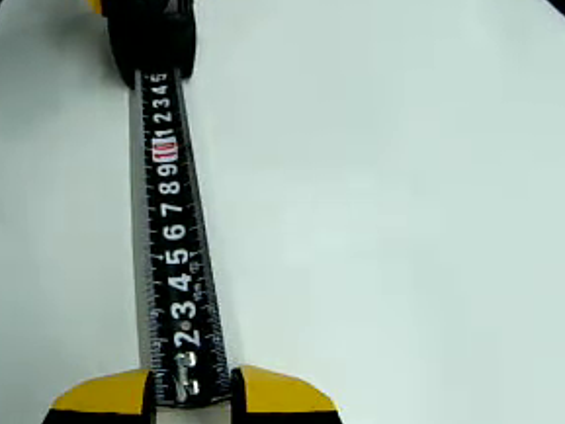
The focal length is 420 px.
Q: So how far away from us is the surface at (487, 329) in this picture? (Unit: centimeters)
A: 15.7
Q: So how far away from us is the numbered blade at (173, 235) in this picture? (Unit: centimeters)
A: 14.9
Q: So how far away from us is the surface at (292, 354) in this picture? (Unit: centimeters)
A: 14.4
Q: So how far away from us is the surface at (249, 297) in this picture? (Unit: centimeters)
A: 15.3
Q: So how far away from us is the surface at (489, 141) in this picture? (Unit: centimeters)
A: 21.4
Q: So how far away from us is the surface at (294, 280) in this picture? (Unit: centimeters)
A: 15.9
